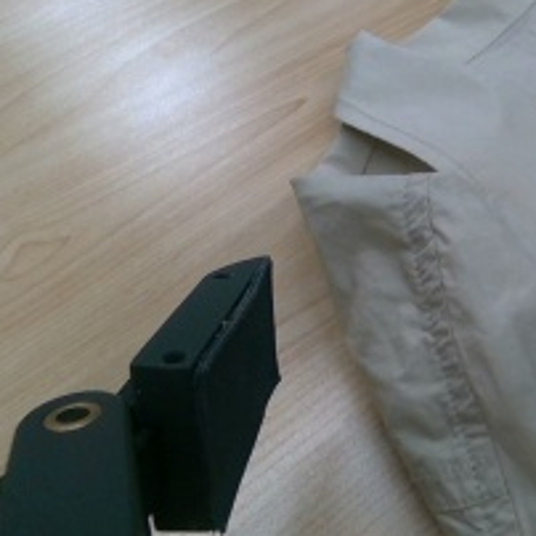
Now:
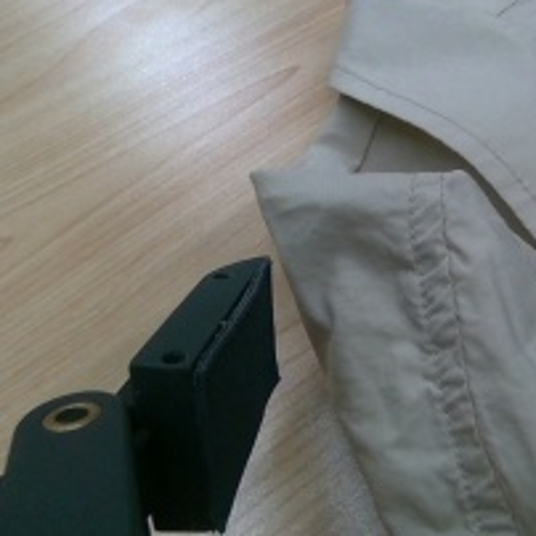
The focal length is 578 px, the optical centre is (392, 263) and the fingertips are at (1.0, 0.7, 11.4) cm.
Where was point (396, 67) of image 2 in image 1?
[389, 103]
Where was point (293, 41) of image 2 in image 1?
[299, 77]
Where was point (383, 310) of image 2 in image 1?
[391, 280]
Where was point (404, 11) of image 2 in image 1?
[394, 59]
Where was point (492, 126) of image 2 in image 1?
[465, 152]
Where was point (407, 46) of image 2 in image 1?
[398, 87]
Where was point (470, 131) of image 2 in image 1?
[448, 155]
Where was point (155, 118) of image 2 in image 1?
[185, 139]
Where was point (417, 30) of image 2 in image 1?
[406, 74]
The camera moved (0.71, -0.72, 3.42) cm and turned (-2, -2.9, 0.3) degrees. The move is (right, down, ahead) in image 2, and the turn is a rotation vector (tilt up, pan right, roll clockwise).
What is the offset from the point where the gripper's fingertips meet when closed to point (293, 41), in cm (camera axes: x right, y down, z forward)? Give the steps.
Match in image 1: (299, 77)
Lens distortion: small
With the camera's turn undone = (299, 77) rotated by (2, 2.9, -0.3) degrees = (327, 56)
Parallax in x = 327 − 293 = 34 px
Pixels from centre = 327 − 392 = -65 px
Depth = (focal length × move right − pixels from centre × move ahead) / parallax = (578 × 0.71 − (-65) × 3.42) / 34 = (410.38 − (-222.3)) / 34 = 632.68 / 34 = 18.6 cm
Right of the camera = (x − centre x) × depth / focal length = (293 − 392) × 18.6 / 578 = -3.2 cm
Down from the camera = (y − centre y) × depth / focal length = (41 − 263) × 18.6 / 578 = -7.1 cm
From the fingertips = (right, down, depth) − fingertips = (-3.2, -7.1, 18.6) − (1.0, 0.7, 11.4) = (-4.2, -7.8, 7.2) cm
Would the fingertips close on that exact spot? no
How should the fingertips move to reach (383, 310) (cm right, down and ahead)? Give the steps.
Match in image 1: (391, 280)
Lens distortion: small
With the camera's turn undone = (391, 280) rotated by (2, 2.9, -0.3) degrees = (420, 260)
Parallax in y = 260 − 310 = -50 px
Pixels from centre = 260 − 263 = -3 px
Depth = (focal length × move down − pixels from centre × move ahead) / parallax = (578 × (-0.72) − (-3) × 3.42) / (-50) = (-416.16 − (-10.26)) / (-50) = -405.9 / (-50) = 8.1 cm
Right of the camera = (x − centre x) × depth / focal length = (383 − 392) × 8.1 / 578 = -0.1 cm
Down from the camera = (y − centre y) × depth / focal length = (310 − 263) × 8.1 / 578 = 0.7 cm
From the fingertips = (right, down, depth) − fingertips = (-0.1, 0.7, 8.1) − (1.0, 0.7, 11.4) = (-1.1, 0.0, -3.3) cm
Would the fingertips close on that exact spot? maybe
